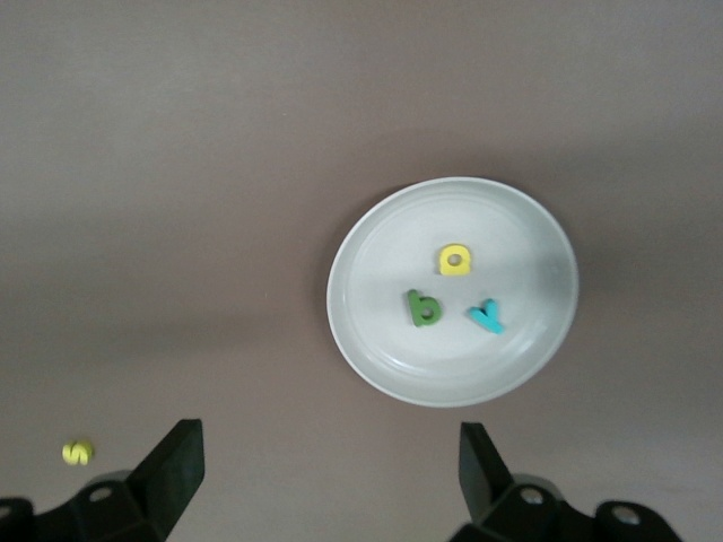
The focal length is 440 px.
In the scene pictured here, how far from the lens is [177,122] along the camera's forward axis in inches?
12.94

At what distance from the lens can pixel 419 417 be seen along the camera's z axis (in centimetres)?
41.9

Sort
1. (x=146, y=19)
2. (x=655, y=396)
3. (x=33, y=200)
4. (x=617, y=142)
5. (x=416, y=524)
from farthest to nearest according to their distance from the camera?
(x=416, y=524) → (x=655, y=396) → (x=33, y=200) → (x=617, y=142) → (x=146, y=19)

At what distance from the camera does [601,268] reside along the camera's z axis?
1.193ft

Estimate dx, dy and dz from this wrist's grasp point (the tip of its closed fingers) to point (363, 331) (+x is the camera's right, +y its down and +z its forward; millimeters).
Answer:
(10, -9, 212)

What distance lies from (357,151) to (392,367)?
18.7 cm

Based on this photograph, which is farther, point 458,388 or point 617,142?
point 458,388

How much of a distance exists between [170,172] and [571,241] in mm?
326

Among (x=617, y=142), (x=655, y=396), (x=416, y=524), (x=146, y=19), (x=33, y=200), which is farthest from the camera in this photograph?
(x=416, y=524)

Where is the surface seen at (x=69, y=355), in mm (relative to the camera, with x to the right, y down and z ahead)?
(-273, 76, 401)

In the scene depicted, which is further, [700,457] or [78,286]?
[700,457]

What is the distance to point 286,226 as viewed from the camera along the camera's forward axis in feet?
1.165

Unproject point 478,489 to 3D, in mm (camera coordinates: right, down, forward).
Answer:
(32, 62, 123)

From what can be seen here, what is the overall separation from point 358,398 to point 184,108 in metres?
0.287

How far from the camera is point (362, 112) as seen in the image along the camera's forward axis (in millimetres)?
324

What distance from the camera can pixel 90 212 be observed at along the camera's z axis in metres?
0.354

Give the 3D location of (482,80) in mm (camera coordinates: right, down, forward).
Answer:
(86, -139, 315)

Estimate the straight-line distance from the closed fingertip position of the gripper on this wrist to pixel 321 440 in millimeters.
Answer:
289

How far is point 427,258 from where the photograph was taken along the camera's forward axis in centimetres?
35.7

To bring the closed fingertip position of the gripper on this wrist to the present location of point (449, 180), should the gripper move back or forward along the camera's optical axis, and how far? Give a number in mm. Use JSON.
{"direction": "forward", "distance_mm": 149}

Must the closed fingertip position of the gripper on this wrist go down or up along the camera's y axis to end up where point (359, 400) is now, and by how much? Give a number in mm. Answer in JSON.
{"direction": "down", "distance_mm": 61}

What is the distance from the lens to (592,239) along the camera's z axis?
355 mm

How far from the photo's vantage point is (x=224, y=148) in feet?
1.098

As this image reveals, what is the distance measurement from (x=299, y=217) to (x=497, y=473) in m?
0.271

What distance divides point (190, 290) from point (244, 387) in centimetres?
10.6

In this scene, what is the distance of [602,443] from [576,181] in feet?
0.864

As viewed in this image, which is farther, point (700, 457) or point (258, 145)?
point (700, 457)
